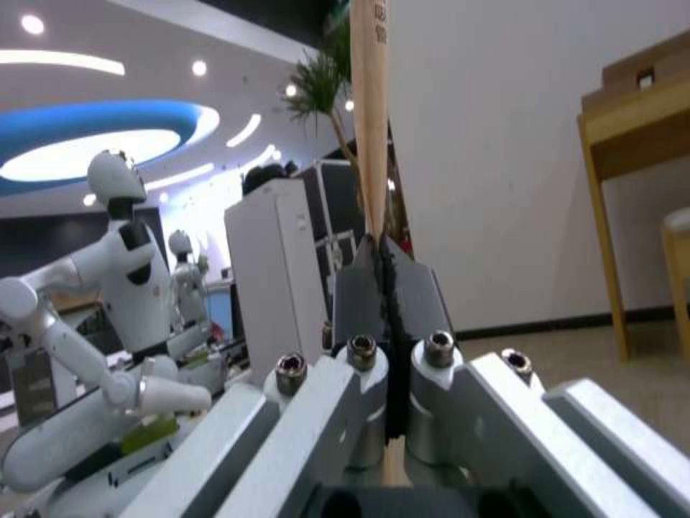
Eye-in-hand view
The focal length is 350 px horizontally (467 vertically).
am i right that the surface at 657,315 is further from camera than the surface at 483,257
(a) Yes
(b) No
b
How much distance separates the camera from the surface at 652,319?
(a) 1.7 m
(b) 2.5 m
a
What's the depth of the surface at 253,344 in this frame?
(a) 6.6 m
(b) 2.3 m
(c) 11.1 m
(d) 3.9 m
b
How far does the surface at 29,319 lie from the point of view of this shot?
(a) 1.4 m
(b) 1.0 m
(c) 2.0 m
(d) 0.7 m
b
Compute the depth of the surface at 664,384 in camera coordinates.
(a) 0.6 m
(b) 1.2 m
b
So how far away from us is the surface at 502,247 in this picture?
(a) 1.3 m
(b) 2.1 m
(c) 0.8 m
b
